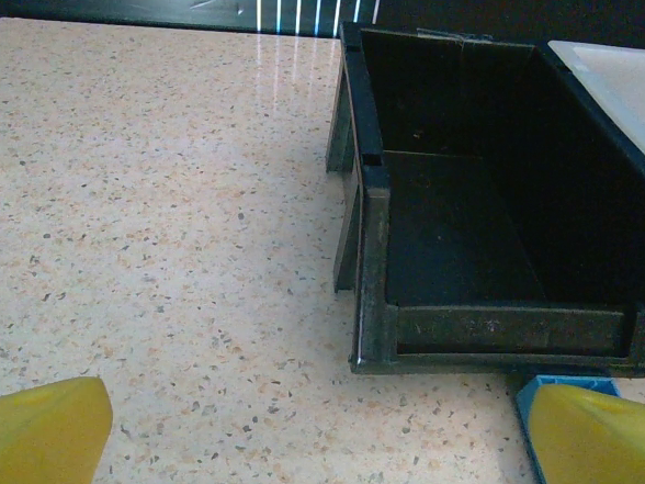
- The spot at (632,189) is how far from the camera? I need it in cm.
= 17.4
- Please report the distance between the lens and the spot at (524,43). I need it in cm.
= 24.4
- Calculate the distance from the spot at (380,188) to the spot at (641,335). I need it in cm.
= 11.5
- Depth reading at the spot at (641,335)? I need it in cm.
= 16.1
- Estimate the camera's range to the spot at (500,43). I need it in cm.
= 24.2
